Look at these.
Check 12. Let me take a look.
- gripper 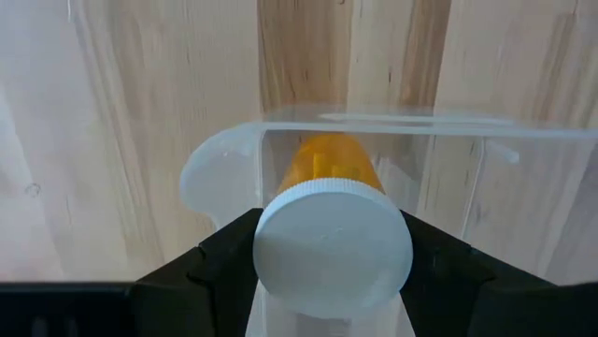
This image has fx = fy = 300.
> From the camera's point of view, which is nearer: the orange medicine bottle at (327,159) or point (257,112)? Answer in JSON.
{"estimate": "orange medicine bottle at (327,159)"}
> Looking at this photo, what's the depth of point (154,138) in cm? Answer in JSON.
{"estimate_cm": 16.7}
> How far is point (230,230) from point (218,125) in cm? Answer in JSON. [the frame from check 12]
{"estimate_cm": 9.3}
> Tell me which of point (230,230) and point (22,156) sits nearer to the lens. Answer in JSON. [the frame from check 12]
{"estimate": "point (230,230)"}
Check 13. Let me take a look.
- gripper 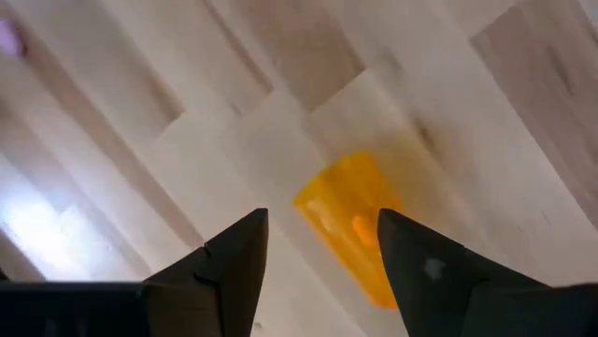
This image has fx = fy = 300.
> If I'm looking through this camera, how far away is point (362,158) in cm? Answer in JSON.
{"estimate_cm": 16.0}
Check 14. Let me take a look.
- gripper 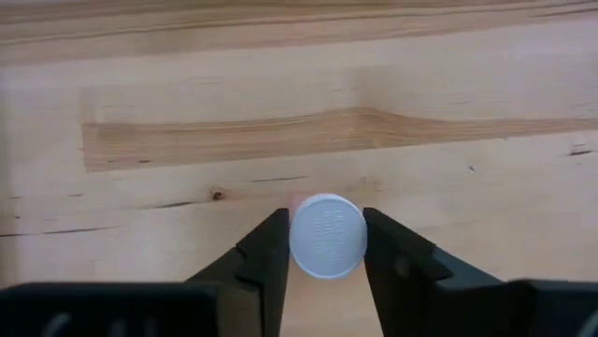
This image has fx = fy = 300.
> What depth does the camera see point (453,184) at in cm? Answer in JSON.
{"estimate_cm": 16.3}
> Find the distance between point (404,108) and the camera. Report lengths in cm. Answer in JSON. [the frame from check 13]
{"estimate_cm": 15.4}
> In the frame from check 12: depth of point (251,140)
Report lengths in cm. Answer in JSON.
{"estimate_cm": 16.5}
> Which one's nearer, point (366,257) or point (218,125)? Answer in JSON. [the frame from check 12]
{"estimate": "point (366,257)"}
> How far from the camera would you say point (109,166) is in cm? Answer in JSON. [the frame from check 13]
{"estimate_cm": 18.6}
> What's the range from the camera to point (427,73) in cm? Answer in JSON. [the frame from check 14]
{"estimate_cm": 16.2}
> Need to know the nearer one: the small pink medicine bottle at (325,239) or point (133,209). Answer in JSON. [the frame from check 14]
{"estimate": "small pink medicine bottle at (325,239)"}
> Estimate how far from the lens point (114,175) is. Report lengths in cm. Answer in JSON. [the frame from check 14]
{"estimate_cm": 15.2}
